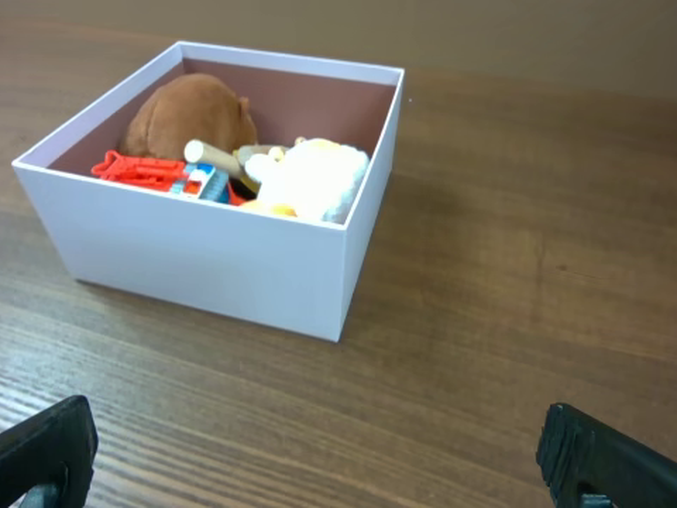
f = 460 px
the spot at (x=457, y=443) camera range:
24.0 cm.
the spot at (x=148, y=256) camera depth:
26.7 cm.
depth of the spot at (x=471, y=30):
54.6 cm.
